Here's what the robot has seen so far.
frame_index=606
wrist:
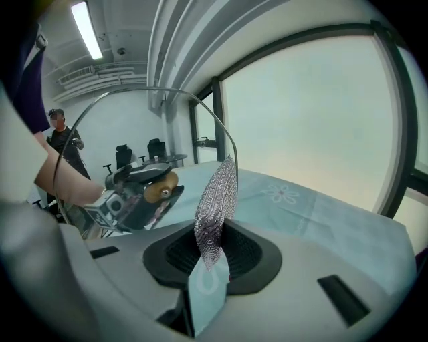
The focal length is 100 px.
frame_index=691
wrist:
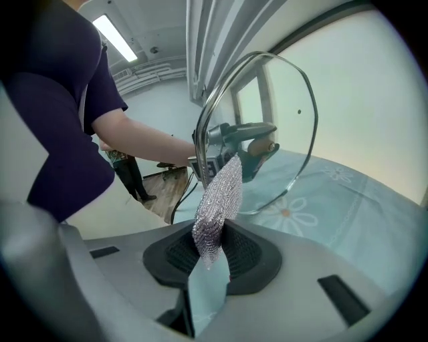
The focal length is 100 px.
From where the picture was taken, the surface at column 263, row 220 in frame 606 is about 25.6 centimeters away.
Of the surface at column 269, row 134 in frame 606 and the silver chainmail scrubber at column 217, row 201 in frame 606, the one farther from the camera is the surface at column 269, row 134 in frame 606.
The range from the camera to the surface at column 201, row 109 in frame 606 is 163.9 centimeters.
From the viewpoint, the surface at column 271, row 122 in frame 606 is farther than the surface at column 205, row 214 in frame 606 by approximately 67.2 centimeters.
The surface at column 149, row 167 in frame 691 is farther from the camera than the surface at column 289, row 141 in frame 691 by 205.1 centimeters.
